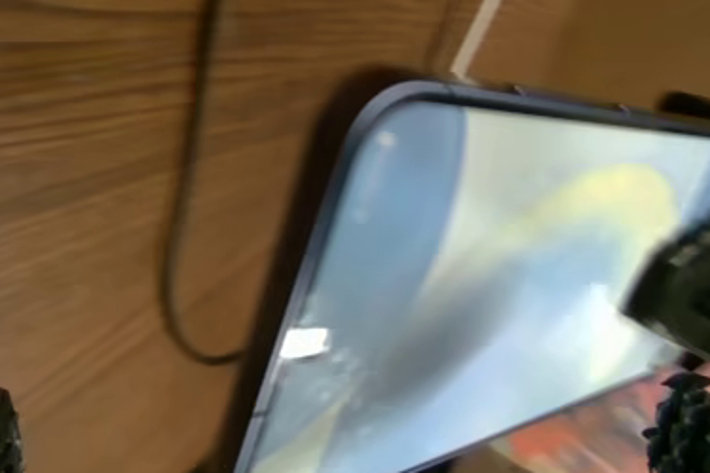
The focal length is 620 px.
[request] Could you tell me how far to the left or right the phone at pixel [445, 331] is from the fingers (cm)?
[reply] 2.1 centimeters right
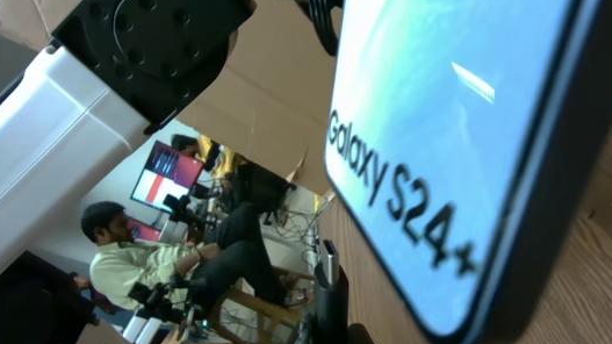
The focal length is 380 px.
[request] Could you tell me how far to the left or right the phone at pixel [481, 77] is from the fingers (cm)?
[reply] 1.5 centimeters right
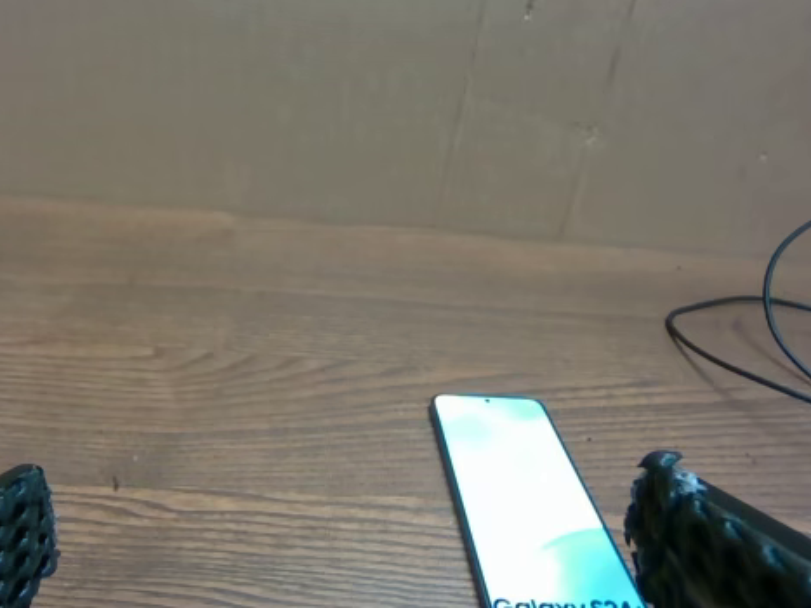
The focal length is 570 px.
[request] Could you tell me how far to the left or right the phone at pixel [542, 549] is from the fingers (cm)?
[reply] 10.7 centimeters right
